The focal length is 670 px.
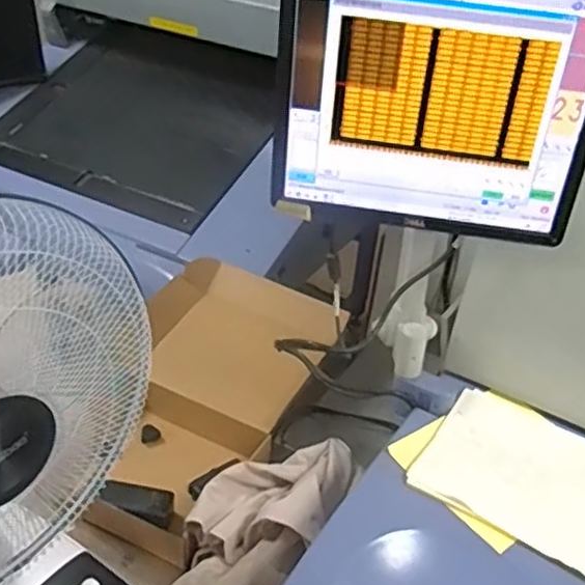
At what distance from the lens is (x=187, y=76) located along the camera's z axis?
1.91m

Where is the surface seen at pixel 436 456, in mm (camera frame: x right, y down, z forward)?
(193, 221, 891)

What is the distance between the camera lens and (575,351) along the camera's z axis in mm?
947

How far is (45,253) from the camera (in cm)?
74.8

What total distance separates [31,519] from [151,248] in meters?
0.80

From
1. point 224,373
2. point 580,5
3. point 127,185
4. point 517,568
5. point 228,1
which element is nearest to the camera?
point 580,5

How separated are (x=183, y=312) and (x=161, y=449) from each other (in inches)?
11.84

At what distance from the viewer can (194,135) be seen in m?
1.73

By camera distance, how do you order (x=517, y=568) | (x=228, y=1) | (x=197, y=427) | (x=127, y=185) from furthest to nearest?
(x=228, y=1) > (x=127, y=185) > (x=197, y=427) > (x=517, y=568)

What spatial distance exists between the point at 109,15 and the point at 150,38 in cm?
16.9

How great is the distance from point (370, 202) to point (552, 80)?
0.25 meters

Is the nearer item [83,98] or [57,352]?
[57,352]

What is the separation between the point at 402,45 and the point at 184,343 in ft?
2.76

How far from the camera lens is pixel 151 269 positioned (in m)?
1.53

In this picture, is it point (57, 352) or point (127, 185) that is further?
point (127, 185)

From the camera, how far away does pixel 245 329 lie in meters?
1.43

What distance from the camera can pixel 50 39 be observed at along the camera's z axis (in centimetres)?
208.8

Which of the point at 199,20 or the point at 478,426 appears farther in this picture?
the point at 199,20

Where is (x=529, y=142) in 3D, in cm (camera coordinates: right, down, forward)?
(27.5, -17.3, 77.4)

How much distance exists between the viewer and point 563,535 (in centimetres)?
79.7

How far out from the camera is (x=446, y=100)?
77.5 centimetres

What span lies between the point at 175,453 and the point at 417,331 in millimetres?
532

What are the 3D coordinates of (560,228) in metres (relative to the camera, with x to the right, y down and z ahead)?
(0.332, -0.079, 0.824)
